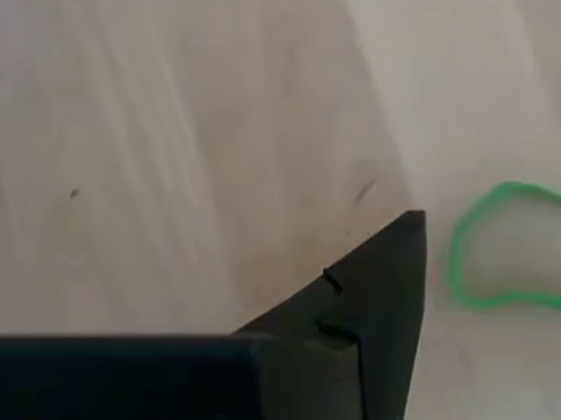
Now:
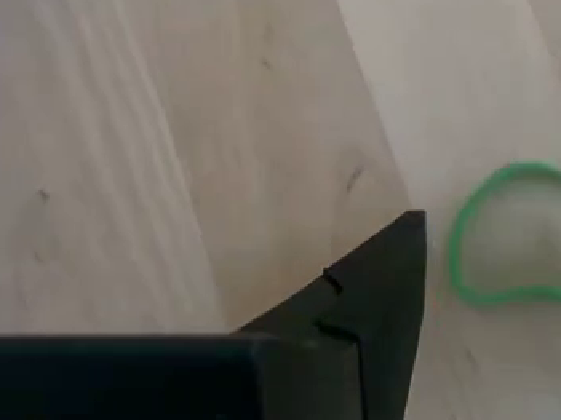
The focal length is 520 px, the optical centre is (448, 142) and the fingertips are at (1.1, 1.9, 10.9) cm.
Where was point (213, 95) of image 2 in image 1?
[235, 106]
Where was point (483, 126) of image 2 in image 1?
[482, 147]
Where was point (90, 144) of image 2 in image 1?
[118, 147]
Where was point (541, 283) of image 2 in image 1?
[531, 289]
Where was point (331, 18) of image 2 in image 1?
[348, 42]
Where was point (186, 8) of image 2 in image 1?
[210, 24]
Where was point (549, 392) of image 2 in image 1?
[536, 387]
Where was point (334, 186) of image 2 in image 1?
[346, 195]
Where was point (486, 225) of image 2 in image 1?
[482, 236]
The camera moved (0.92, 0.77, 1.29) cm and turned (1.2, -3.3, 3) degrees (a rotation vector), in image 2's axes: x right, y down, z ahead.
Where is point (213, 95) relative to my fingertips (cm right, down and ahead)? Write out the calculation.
Match in image 1: (235, 106)
Lens distortion: small
Corrected for the turn = (235, 106) rotated by (-1.2, 3.3, -3) degrees = (268, 128)
Disparity in x = 268 - 213 = 55 px
Pixels from centre = 268 - 448 = -180 px
Depth = (focal length * move right - pixels from centre * move ahead) / disparity = (520 * 0.92 - (-180) * 1.29) / 55 = (478.4 - (-232.2)) / 55 = 710.6 / 55 = 12.9 cm
Right of the camera = (x - centre x) * depth / focal length = (213 - 448) * 12.9 / 520 = -5.8 cm
Down from the camera = (y - centre y) * depth / focal length = (95 - 142) * 12.9 / 520 = -1.2 cm
From the fingertips = (right, down, depth) - fingertips = (-5.8, -1.2, 12.9) - (1.1, 1.9, 10.9) = (-6.9, -3.1, 2.0) cm
Between the fingers? no
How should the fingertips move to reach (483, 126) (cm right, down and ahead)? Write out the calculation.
Match in image 1: (482, 147)
Lens distortion: small
Corrected for the turn = (482, 147) rotated by (-1.2, 3.3, -3) degrees = (513, 155)
Disparity in x = 513 - 483 = 30 px
Pixels from centre = 513 - 448 = 65 px
Depth = (focal length * move right - pixels from centre * move ahead) / disparity = (520 * 0.92 - 65 * 1.29) / 30 = (478.4 - 83.85) / 30 = 394.55 / 30 = 13.2 cm
Right of the camera = (x - centre x) * depth / focal length = (483 - 448) * 13.2 / 520 = 0.9 cm
Down from the camera = (y - centre y) * depth / focal length = (126 - 142) * 13.2 / 520 = -0.4 cm
From the fingertips = (right, down, depth) - fingertips = (0.9, -0.4, 13.2) - (1.1, 1.9, 10.9) = (-0.2, -2.3, 2.3) cm
Between the fingers? no
